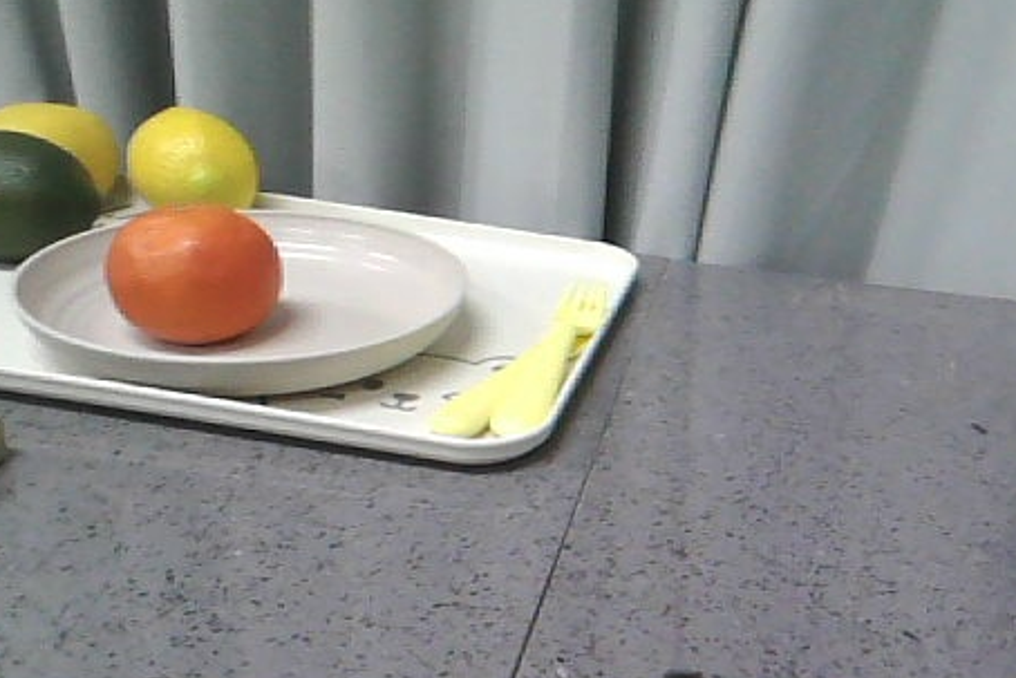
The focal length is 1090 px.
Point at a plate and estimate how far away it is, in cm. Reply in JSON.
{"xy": [372, 292], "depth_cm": 59.1}
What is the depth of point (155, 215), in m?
0.49
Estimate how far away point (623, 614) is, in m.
0.36
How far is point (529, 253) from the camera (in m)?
0.67
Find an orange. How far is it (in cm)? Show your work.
Position in the image: (193, 274)
Opposite edges: (193, 206), (193, 343)
Apparent span = 343 − 206 = 137 px
Real span ≈ 6.1 cm
Depth = focal length × real span ÷ apparent span = 1090 × 6.1 ÷ 137 = 48.5 cm
